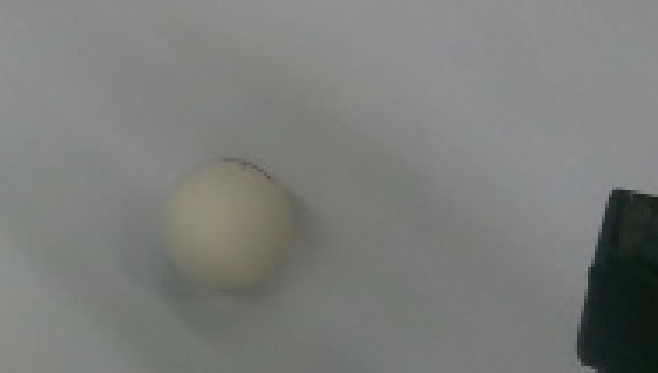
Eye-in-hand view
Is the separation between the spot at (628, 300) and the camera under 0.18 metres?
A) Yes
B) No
A) Yes
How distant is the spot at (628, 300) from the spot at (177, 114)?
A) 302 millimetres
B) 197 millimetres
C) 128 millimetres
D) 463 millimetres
B) 197 millimetres
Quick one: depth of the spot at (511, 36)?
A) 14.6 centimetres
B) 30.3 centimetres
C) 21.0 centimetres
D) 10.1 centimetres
B) 30.3 centimetres
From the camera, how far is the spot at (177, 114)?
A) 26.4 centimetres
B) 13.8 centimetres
A) 26.4 centimetres
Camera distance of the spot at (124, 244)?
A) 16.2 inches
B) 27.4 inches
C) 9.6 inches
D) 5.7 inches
C) 9.6 inches
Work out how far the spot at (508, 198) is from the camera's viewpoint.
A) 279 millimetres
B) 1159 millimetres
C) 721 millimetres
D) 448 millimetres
A) 279 millimetres
